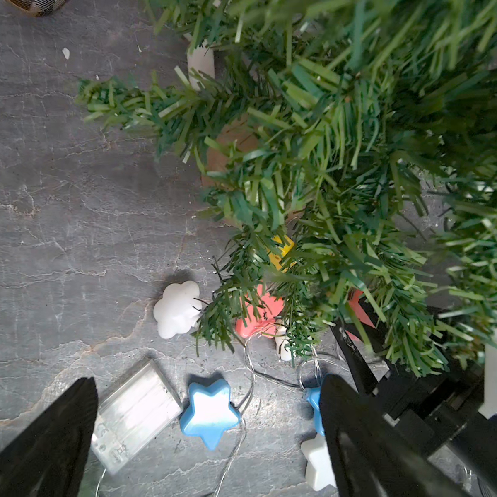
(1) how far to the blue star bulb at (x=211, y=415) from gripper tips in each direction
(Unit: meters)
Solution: right 0.002; down 0.182; forward 0.108
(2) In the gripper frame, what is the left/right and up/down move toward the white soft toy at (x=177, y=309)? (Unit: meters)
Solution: left 0.028; down 0.083
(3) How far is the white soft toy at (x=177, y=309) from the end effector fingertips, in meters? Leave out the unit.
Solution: 0.164
